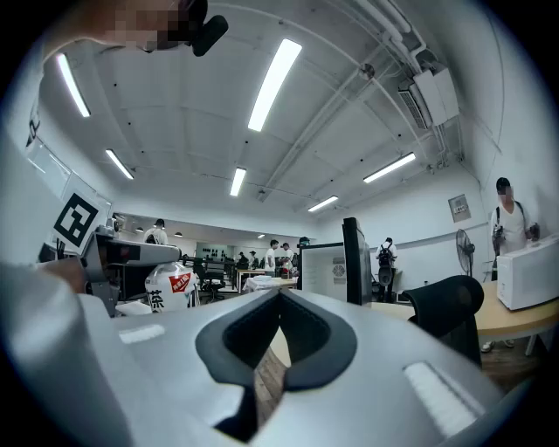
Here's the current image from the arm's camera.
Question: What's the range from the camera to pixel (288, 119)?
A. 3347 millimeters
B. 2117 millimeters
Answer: B. 2117 millimeters

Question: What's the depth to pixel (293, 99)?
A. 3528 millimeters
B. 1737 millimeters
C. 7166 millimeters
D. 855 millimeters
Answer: B. 1737 millimeters

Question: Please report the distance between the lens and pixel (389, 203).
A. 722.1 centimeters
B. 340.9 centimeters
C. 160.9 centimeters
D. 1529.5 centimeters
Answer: B. 340.9 centimeters

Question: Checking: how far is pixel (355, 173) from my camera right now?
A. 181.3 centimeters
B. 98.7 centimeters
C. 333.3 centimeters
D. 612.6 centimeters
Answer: C. 333.3 centimeters

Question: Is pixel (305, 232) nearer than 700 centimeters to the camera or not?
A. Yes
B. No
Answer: A. Yes

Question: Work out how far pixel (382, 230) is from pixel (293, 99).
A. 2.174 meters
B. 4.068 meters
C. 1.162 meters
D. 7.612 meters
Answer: B. 4.068 meters

